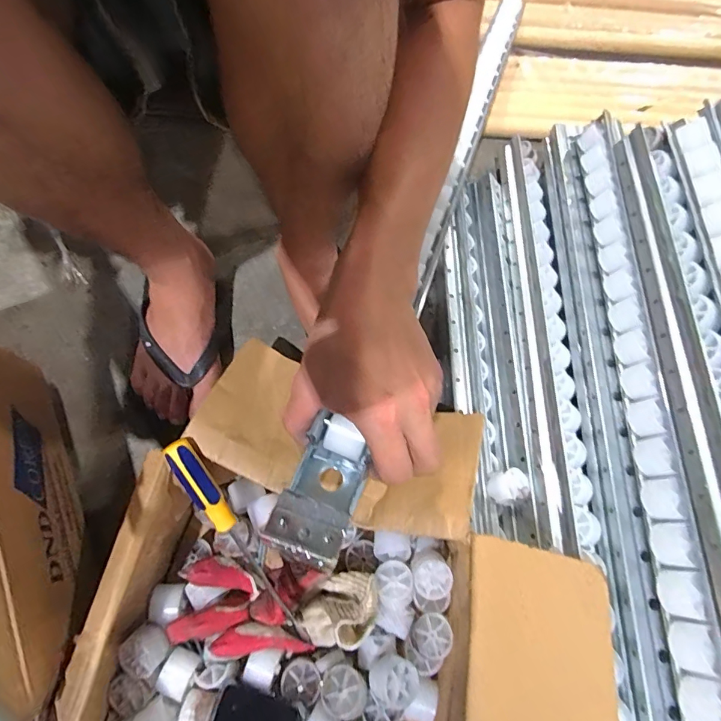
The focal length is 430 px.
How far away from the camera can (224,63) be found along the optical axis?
0.802ft

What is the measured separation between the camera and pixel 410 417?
0.258 meters

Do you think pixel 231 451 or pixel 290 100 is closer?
pixel 290 100

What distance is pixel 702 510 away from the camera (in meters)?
0.344

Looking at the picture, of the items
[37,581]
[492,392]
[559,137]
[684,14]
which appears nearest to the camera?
[37,581]

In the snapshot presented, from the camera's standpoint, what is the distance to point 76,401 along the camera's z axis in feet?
1.624

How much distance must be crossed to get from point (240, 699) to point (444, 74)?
50.8 cm

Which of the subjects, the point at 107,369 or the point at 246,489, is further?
the point at 107,369

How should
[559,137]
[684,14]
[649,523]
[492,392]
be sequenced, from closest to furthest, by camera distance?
[649,523]
[492,392]
[559,137]
[684,14]

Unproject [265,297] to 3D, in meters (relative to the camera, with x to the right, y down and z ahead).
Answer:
(-0.122, -0.081, 0.558)

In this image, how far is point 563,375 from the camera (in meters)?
0.459

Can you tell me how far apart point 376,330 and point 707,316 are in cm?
32.0

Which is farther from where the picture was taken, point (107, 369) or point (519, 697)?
point (107, 369)

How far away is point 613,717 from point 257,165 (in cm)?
49.5

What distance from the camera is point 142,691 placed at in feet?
1.209

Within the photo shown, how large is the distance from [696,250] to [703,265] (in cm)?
1.7

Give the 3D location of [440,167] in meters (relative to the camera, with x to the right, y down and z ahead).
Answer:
(0.054, -0.131, 0.296)

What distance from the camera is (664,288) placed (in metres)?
0.414

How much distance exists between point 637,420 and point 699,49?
30.27 inches

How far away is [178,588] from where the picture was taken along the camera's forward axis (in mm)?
401

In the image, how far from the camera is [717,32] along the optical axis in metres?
0.751

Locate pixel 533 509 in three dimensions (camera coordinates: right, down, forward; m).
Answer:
(0.169, 0.146, 0.425)

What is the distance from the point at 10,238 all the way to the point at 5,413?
33.4cm
